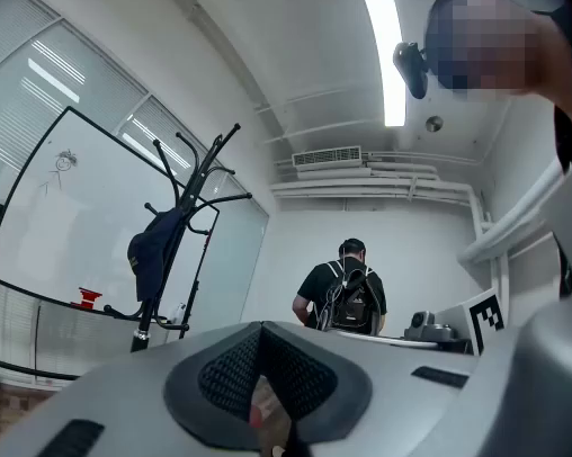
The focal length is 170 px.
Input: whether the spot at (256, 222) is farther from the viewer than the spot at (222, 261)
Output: yes
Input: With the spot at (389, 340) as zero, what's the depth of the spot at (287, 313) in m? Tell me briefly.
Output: Approximately 1.97 m.
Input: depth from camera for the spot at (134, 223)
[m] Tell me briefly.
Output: Roughly 0.72 m from the viewpoint.
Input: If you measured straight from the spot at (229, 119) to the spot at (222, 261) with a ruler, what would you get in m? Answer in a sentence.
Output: I get 1.72 m.
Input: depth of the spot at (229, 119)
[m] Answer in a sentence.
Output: It's 1.79 m away.
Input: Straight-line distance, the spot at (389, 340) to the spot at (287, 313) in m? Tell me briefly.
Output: Roughly 2.23 m.
